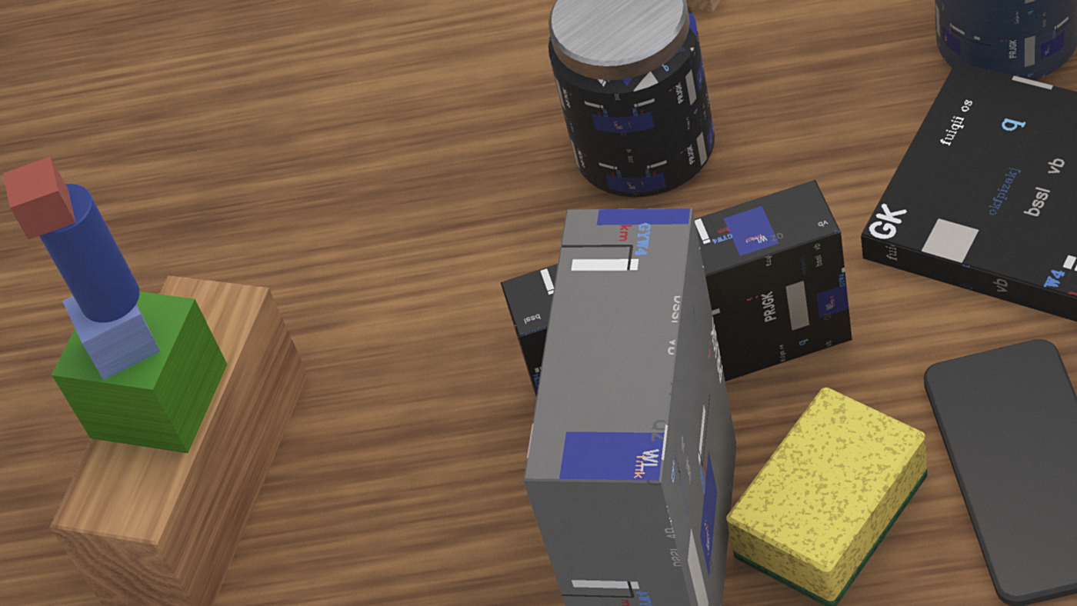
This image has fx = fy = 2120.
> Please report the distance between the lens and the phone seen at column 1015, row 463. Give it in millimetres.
1057 mm
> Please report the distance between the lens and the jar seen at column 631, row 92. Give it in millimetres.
1142 mm
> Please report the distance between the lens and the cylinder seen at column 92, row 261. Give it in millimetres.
974 mm
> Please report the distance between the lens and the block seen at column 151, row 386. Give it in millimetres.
1018 mm
